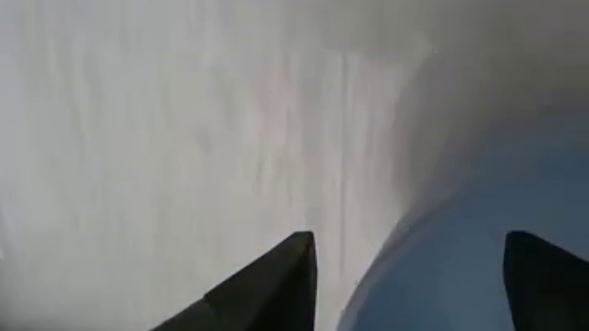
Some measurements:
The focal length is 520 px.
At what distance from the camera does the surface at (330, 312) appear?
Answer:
About 23.5 centimetres
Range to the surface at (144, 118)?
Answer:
About 21.8 centimetres
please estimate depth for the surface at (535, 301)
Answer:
About 8.5 centimetres
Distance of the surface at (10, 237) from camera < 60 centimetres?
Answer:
Yes
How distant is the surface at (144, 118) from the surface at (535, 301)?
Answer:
About 17.2 centimetres
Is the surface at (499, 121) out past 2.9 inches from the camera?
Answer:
Yes
